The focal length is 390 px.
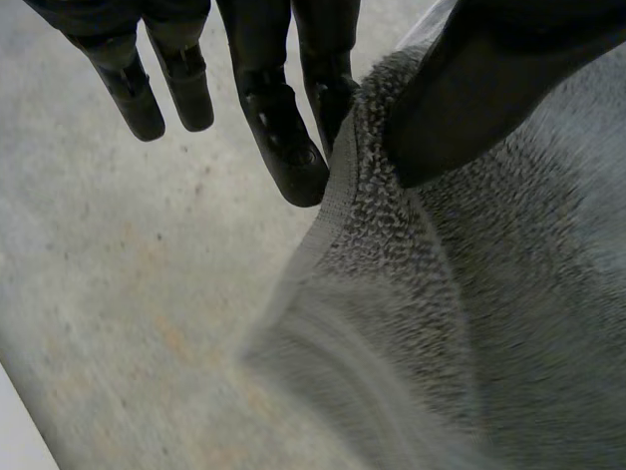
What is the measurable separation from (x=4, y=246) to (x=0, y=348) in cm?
17.0

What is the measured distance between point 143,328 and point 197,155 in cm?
30.5

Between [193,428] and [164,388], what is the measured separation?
7.2 cm

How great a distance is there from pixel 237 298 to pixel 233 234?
0.108 m

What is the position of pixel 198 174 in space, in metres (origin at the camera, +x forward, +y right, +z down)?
(0.679, -0.198, -0.106)

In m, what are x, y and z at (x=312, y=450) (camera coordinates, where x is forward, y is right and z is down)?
(0.538, -0.001, 0.300)

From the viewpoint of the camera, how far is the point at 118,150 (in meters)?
0.704

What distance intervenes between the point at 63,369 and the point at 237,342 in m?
0.275

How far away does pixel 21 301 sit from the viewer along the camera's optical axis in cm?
63.1

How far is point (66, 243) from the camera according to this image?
0.659 m

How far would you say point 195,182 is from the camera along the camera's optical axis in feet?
2.216

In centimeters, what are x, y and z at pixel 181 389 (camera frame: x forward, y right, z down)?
(56.6, -19.1, 22.6)

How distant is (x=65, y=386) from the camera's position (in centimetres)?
58.5

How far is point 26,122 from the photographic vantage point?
28.60 inches

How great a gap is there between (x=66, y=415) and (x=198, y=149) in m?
0.466

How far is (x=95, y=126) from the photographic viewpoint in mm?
720

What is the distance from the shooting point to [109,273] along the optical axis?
0.638m

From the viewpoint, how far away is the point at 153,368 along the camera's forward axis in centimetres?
58.1
